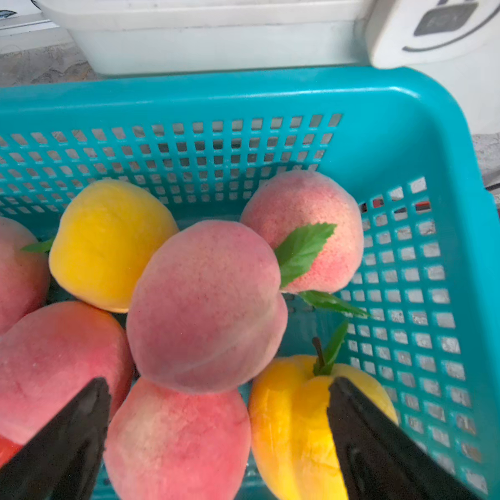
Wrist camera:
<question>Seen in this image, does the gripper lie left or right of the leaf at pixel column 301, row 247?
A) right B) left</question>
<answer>B) left</answer>
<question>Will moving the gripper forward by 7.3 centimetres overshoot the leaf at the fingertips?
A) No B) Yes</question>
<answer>B) Yes</answer>
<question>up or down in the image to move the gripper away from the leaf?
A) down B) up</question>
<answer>A) down</answer>
